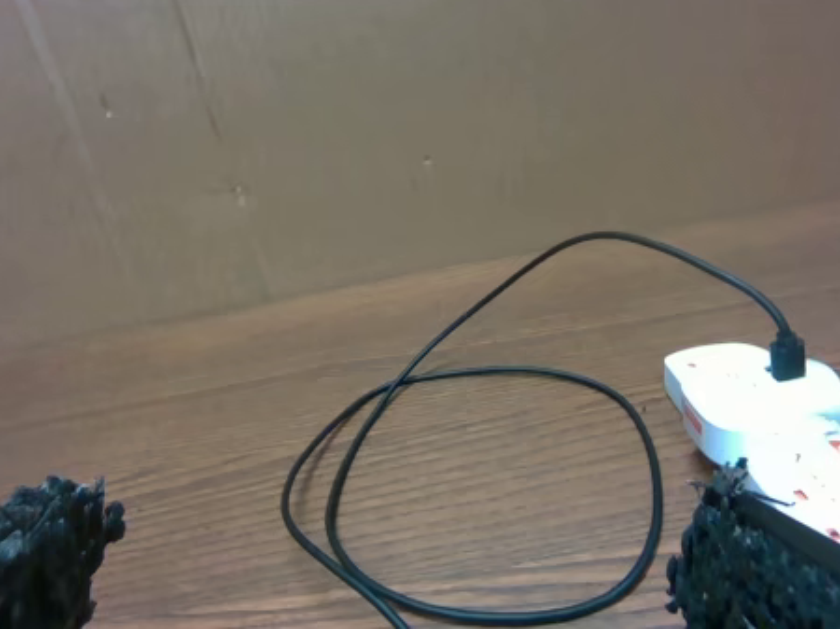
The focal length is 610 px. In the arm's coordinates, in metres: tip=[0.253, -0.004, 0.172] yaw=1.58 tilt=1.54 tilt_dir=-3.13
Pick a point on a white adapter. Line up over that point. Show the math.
White adapter: at (740, 405)
Where the gripper would land: below the image
Error right in the image ≈ 0.139 m
Error up in the image ≈ 0.168 m
Image right, in the arm's axes = (cos(yaw), sin(yaw)) = (cos(1.58), sin(1.58)) = (-0.009, 1.000)
Image up, in the arm's axes = (-sin(yaw), cos(yaw)) = (-1.000, -0.009)
Move = error right · image right + error up · image up = 0.139 · (-0.009, 1.000) + 0.168 · (-1.000, -0.009) = (-0.169, 0.137) m
New position = tip + move = (0.253, -0.004) + (-0.169, 0.137) = (0.084, 0.133) m
Length of the move = √((-0.169)² + 0.137²) = 0.218 m
Lined up before moving (within 0.02 m)? 0.218 ≥ 0.02, so no
